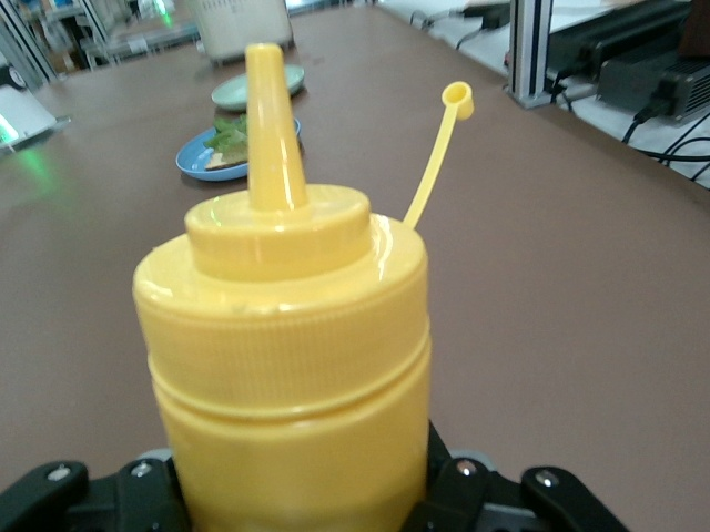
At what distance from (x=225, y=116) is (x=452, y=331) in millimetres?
703

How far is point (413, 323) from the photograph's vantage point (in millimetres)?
79

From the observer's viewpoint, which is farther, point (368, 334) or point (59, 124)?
point (59, 124)

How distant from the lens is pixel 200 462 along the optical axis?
0.264ft

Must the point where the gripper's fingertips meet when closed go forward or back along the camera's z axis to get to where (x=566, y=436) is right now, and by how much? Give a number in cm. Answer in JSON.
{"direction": "forward", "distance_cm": 9.5}

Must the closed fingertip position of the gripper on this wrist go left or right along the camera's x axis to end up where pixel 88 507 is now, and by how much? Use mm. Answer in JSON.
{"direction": "left", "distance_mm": 50}

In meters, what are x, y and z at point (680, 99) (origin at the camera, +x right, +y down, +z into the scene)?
(0.378, -0.197, 0.498)

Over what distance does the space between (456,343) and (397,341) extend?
264mm

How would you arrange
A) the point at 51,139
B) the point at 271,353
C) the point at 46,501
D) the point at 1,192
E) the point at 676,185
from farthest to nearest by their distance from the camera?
the point at 51,139, the point at 1,192, the point at 676,185, the point at 46,501, the point at 271,353

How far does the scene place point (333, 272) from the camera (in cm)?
7.4

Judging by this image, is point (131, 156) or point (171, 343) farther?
point (131, 156)

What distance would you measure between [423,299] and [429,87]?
0.767m

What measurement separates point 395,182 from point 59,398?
0.406 m

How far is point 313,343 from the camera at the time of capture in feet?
0.226

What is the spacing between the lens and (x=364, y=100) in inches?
30.35

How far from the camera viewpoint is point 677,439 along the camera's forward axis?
0.246m

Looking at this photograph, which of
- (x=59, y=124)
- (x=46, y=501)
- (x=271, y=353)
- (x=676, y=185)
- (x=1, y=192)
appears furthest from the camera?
(x=59, y=124)

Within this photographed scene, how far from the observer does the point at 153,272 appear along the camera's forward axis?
0.254 ft

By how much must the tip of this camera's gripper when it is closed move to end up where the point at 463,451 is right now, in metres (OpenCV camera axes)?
(0.076, 0.054, 0.100)

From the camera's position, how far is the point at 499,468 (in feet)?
0.828

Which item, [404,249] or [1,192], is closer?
[404,249]

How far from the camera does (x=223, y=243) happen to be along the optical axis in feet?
0.234

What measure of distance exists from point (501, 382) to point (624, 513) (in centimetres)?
9.6

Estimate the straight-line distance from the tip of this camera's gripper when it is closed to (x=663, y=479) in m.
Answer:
0.198

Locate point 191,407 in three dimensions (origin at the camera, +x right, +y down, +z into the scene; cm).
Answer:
(-2.9, 2.4, 7.5)

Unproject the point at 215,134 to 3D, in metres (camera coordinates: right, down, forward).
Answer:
(-0.223, -0.210, 0.673)

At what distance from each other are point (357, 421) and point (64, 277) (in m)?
0.552
